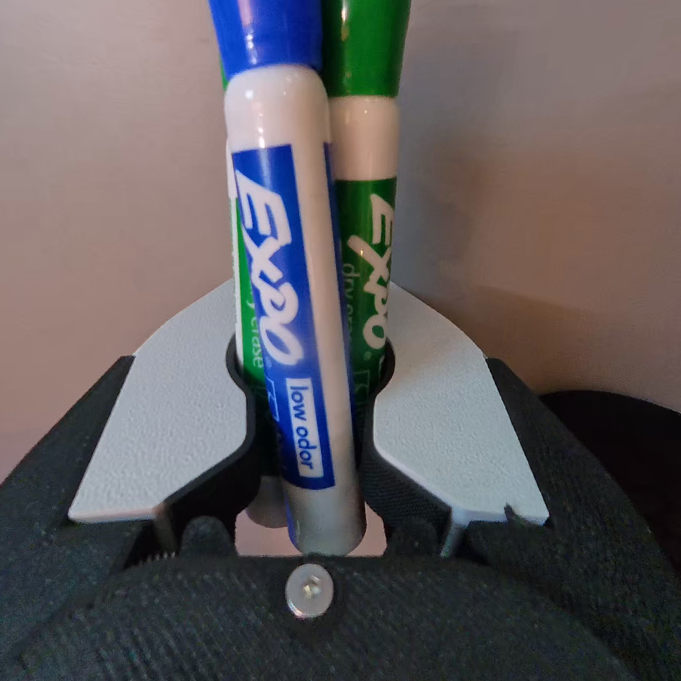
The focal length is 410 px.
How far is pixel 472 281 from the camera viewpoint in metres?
0.144

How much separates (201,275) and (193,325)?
56mm

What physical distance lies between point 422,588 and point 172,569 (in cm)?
3.1

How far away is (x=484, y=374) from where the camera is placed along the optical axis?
0.092 metres

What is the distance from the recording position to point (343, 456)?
8.4 cm

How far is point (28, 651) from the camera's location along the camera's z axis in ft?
0.147

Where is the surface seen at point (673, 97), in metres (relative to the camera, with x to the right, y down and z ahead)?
(0.090, -0.067, 0.113)

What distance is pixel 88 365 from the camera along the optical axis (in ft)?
0.575

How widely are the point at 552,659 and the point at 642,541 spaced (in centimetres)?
2.7

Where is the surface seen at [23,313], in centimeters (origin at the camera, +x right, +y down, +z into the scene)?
(-13.5, -1.2, 16.3)

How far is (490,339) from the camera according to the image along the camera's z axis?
156 millimetres

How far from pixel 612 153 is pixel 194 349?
130mm

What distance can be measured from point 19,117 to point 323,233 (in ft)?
0.433

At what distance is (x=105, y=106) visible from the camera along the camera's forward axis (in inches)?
4.75

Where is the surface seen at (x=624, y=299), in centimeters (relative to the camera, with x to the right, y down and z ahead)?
(9.4, -1.5, 14.4)

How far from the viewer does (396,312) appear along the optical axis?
11.1cm

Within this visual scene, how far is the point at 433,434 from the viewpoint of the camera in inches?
3.08
